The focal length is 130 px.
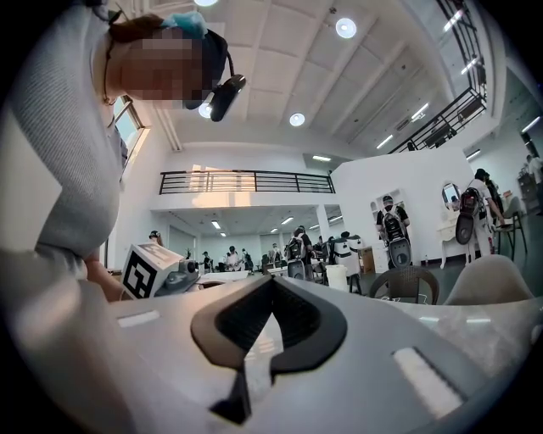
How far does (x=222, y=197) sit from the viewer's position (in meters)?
3.412

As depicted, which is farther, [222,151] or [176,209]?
[222,151]

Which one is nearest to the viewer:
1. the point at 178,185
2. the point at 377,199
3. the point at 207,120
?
the point at 377,199

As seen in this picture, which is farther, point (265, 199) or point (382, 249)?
point (265, 199)

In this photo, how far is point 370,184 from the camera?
120.82 inches

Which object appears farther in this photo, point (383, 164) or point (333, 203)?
point (333, 203)

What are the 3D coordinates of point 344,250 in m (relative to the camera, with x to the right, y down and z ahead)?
(1.716, 0.949, 2.898)

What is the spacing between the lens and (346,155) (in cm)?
562.6

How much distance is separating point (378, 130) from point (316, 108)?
3718mm

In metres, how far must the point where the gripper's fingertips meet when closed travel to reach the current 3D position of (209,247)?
6.774

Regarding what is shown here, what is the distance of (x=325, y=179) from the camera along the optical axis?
5110 mm

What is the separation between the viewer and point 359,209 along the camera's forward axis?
3.447 m

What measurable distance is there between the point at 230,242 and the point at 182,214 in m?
2.693

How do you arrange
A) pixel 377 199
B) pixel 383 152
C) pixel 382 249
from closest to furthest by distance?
pixel 382 249 → pixel 377 199 → pixel 383 152

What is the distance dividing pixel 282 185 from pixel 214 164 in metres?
2.424

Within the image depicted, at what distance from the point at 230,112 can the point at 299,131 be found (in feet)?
9.920

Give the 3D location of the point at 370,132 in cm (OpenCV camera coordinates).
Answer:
(492.3, -412.7, 507.9)

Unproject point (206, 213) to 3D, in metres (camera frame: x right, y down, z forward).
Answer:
(-2.455, 0.028, 4.287)

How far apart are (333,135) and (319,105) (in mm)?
1863

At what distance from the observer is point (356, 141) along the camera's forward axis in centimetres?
573.7

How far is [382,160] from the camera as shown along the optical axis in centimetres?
267.1

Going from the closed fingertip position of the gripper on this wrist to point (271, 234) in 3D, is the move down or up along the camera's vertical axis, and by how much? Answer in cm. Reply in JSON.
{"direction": "down", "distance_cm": 112.4}

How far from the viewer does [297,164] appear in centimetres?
475.5

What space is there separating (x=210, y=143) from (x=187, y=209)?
250.5 centimetres

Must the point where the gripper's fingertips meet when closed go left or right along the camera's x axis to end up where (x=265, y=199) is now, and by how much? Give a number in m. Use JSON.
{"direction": "left", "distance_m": 0.279}

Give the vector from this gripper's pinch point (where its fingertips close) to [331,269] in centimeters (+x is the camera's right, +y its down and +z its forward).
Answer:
(26.1, 20.7, 41.6)

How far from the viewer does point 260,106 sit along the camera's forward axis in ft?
13.104
